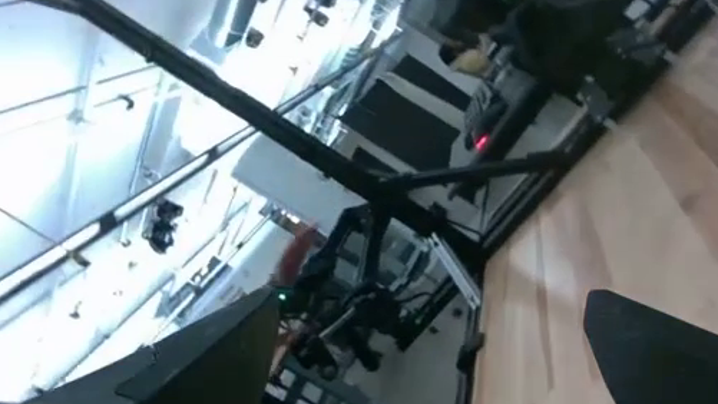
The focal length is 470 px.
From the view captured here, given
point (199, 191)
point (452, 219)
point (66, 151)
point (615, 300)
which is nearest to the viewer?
point (615, 300)

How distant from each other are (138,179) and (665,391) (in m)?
4.289

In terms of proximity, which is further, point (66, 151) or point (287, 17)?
point (287, 17)

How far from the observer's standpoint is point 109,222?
2.947m

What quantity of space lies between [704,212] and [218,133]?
4.015 m

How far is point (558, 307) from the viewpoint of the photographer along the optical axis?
480 mm

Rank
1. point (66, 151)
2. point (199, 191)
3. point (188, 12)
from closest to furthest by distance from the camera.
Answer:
point (66, 151) → point (188, 12) → point (199, 191)

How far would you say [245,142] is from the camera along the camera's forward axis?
4.138m

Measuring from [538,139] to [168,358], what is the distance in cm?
107.6

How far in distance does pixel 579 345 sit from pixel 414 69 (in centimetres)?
464.8

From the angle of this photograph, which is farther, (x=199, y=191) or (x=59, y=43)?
(x=199, y=191)

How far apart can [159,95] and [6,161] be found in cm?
125.2

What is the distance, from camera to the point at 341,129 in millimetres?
4324

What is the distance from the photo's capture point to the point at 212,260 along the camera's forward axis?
416.1 cm

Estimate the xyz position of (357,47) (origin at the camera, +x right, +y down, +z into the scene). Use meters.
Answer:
(-0.005, -1.423, 4.396)

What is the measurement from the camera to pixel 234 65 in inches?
159.60

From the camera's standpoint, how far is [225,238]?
4206 millimetres

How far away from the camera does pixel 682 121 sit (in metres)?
0.465

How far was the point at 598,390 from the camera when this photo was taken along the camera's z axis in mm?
350

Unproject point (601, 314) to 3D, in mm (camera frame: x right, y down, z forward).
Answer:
(52, 24, 96)

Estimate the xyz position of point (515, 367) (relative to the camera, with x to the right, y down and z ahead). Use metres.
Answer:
(0.171, 0.180, 0.489)

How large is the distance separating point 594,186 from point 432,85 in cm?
443.4
